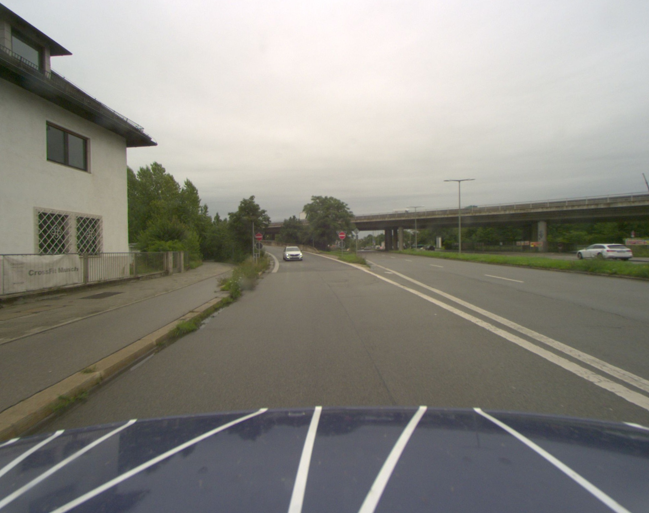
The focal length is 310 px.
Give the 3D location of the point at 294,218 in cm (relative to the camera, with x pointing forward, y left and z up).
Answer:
(7222, 706, 881)

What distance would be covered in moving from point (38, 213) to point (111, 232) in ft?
10.2

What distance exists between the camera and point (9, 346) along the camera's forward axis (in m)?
4.77

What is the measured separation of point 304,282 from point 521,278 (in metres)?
9.45

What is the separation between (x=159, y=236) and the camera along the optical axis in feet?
63.2

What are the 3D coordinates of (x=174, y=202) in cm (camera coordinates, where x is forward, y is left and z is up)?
(4982, 2441, 884)

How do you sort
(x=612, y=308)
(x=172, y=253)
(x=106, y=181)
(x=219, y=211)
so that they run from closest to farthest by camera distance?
(x=612, y=308) < (x=106, y=181) < (x=172, y=253) < (x=219, y=211)

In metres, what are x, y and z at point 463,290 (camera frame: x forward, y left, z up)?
(10.66, -4.71, -1.16)

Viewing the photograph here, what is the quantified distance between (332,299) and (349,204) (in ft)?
144

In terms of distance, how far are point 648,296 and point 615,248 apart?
2215 cm

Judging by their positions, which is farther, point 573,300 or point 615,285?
point 615,285

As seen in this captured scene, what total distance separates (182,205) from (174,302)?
154 ft

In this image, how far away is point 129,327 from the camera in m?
6.21

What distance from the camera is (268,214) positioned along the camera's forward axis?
104 feet

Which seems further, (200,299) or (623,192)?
(623,192)

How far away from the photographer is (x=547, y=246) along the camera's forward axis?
53.2 m

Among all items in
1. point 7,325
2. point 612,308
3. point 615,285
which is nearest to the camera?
point 7,325

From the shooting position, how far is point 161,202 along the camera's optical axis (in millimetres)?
49558

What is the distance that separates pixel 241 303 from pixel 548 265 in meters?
15.8

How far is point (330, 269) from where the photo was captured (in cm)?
2035

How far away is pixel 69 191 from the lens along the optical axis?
11.1m

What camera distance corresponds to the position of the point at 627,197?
4413 centimetres

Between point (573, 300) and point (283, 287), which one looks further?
point (283, 287)
